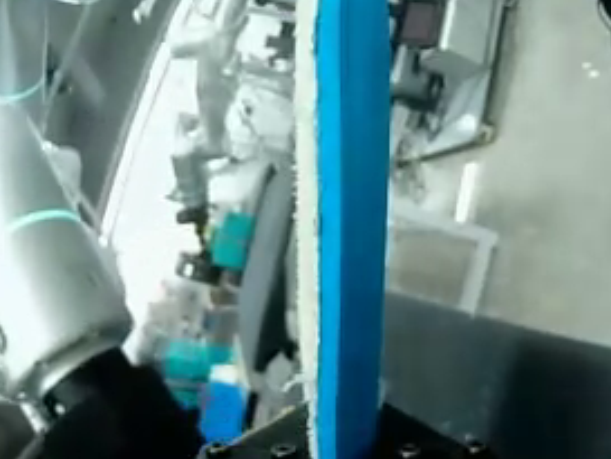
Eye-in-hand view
How far from the camera would you say the insole @ (x=343, y=133) is? Measure in m. Measured from the camera, the insole @ (x=343, y=133) is 0.07 meters away.
For this image, determine the depth of the surface at (x=428, y=41). Measure in m. Measured from the camera, the surface at (x=428, y=41) is 1.76 meters away.
As seen in the photo, which lies farther from the camera: the surface at (x=126, y=189) or the surface at (x=52, y=321)? Of the pair the surface at (x=126, y=189) and the surface at (x=52, y=321), the one farther out is the surface at (x=126, y=189).
How far off is the surface at (x=585, y=166) from whoever took this picture? Measure in m. The camera's distance to the surface at (x=585, y=166) comes out to 1.17 meters.
Can you measure the insole @ (x=343, y=133) to the surface at (x=428, y=41)? Measure in m. The insole @ (x=343, y=133) and the surface at (x=428, y=41) sit about 1.91 meters from each other.
At what distance from the camera does the surface at (x=86, y=79) appear? Measure in m. The distance from the camera to the surface at (x=86, y=79) is 4.47 meters.
